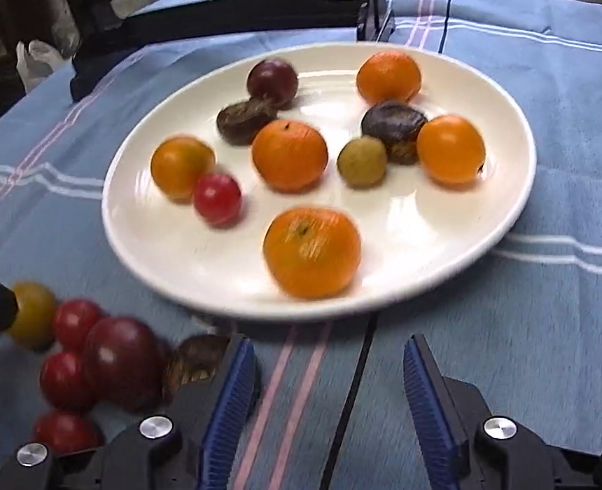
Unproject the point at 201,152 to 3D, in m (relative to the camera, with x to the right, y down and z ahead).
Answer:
(-0.060, -0.055, 0.248)

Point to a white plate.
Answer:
(503, 195)

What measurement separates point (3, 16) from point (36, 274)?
1479 millimetres

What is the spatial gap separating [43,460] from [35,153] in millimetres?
394

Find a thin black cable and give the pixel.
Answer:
(335, 454)

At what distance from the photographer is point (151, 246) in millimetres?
227

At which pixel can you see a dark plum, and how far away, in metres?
(123,361), 0.162 metres

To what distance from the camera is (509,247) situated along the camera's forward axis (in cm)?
20.0

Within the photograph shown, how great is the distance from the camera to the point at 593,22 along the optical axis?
1.251 ft

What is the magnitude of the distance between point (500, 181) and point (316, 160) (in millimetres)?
102

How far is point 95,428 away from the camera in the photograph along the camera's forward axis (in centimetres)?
16.8

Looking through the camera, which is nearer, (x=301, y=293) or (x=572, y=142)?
(x=301, y=293)

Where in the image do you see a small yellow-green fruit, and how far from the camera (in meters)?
(361, 161), 0.231 meters

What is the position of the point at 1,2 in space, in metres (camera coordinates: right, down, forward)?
(-1.074, -0.832, 1.059)

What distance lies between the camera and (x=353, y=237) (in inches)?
7.21

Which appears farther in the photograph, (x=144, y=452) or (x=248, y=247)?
(x=248, y=247)

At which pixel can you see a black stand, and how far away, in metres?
(222, 17), 0.401 metres

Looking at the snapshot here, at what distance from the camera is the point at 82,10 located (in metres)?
0.419

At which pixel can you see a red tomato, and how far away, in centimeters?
(218, 198), 22.6 centimeters

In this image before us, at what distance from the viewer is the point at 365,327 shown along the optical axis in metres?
0.188

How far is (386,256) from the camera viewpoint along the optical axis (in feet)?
0.680

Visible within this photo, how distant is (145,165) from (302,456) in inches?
8.17

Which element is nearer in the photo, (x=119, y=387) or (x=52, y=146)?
(x=119, y=387)
